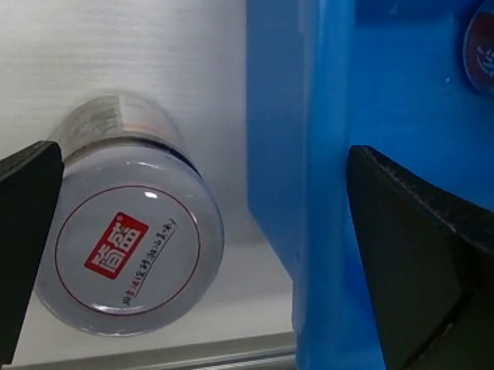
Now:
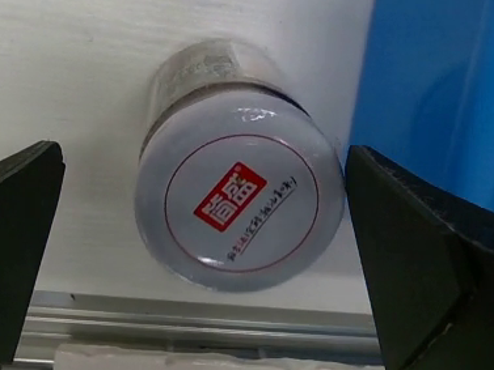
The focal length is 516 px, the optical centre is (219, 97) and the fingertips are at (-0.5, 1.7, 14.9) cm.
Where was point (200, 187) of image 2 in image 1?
[87, 240]
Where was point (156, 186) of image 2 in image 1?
[49, 244]
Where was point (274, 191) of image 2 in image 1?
[157, 234]
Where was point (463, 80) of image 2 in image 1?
[305, 112]
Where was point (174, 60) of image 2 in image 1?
[66, 122]
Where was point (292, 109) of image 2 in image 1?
[168, 157]
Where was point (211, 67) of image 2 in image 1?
[95, 125]
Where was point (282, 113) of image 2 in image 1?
[157, 161]
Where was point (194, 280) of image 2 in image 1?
[95, 329]
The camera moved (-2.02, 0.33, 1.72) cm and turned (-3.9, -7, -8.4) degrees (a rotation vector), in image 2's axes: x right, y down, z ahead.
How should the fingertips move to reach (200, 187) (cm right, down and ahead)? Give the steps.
Match in image 1: (87, 240)
Lens distortion: small
Corrected for the turn = (87, 240) rotated by (3.9, 7, 8.4) degrees = (138, 184)
Disparity in x = 138 − 200 = -62 px
Pixels from centre = 138 − 219 = -81 px
Depth = (focal length × move right − pixels from centre × move ahead) ÷ disparity = (516 × (-2.02) − (-81) × 1.72) ÷ (-62) = (-1042.32 − (-139.32)) ÷ (-62) = -903 ÷ (-62) = 14.6 cm
Right of the camera = (x − centre x) × depth ÷ focal length = (200 − 219) × 14.6 ÷ 516 = -0.5 cm
Down from the camera = (y − centre y) × depth ÷ focal length = (187 − 97) × 14.6 ÷ 516 = 2.5 cm
Offset = (right, down, depth) − fingertips = (-0.5, 2.5, 14.6) − (-0.5, 1.7, 14.9) = (0.0, 0.8, -0.3) cm
Would the fingertips close on that exact spot? yes
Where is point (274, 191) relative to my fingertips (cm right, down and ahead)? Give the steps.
Match in image 1: (157, 234)
Lens distortion: small
Corrected for the turn = (157, 234) rotated by (3.9, 7, 8.4) degrees = (204, 190)
Disparity in x = 204 − 274 = -70 px
Pixels from centre = 204 − 219 = -15 px
Depth = (focal length × move right − pixels from centre × move ahead) ÷ disparity = (516 × (-2.02) − (-15) × 1.72) ÷ (-70) = (-1042.32 − (-25.8)) ÷ (-70) = -1016.52 ÷ (-70) = 14.5 cm
Right of the camera = (x − centre x) × depth ÷ focal length = (274 − 219) × 14.5 ÷ 516 = 1.5 cm
Down from the camera = (y − centre y) × depth ÷ focal length = (191 − 97) × 14.5 ÷ 516 = 2.6 cm
Offset = (right, down, depth) − fingertips = (1.5, 2.6, 14.5) − (-0.5, 1.7, 14.9) = (2.0, 0.9, -0.4) cm
Would the fingertips close on that exact spot? maybe
